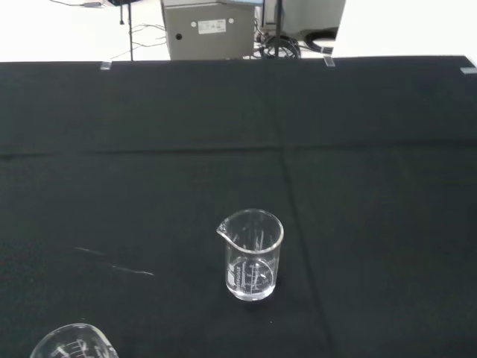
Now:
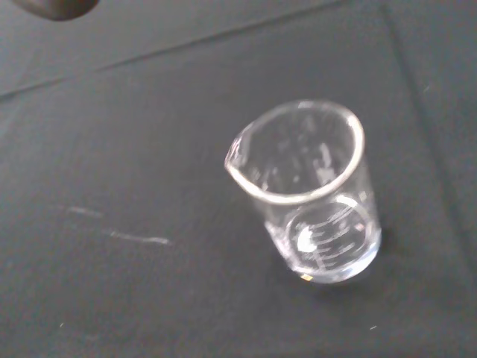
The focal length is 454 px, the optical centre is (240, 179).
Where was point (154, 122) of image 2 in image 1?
[135, 199]
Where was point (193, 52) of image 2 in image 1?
[160, 156]
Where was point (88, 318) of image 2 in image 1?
[102, 315]
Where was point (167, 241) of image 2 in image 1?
[152, 273]
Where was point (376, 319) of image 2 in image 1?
[272, 319]
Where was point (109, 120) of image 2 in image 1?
[100, 192]
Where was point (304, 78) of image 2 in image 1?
[235, 189]
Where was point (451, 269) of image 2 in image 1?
[307, 298]
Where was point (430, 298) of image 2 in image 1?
[297, 310]
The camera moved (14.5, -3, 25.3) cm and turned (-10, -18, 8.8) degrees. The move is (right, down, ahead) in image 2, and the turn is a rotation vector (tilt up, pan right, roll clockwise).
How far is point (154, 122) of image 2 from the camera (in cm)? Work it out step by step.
Match in image 1: (135, 199)
Lens distortion: small
Corrected for the turn = (135, 199) rotated by (10, 18, -8.8) degrees = (277, 124)
Shift in x = 277 - 154 = 123 px
Pixels from centre = 277 - 240 = 37 px
Depth = (focal length * move right - pixels from centre * move ahead) / shift = (454 * 14.5 - 37 * 25.3) / 123 = (6583 - 936.1) / 123 = 5646.9 / 123 = 45.9 cm
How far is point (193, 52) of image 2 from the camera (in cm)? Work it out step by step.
Match in image 1: (160, 156)
Lens distortion: small
Corrected for the turn = (160, 156) rotated by (10, 18, -8.8) degrees = (295, 77)
Shift in x = 295 - 193 = 102 px
Pixels from centre = 295 - 240 = 55 px
Depth = (focal length * move right - pixels from centre * move ahead) / shift = (454 * 14.5 - 55 * 25.3) / 102 = (6583 - 1391.5) / 102 = 5191.5 / 102 = 50.9 cm
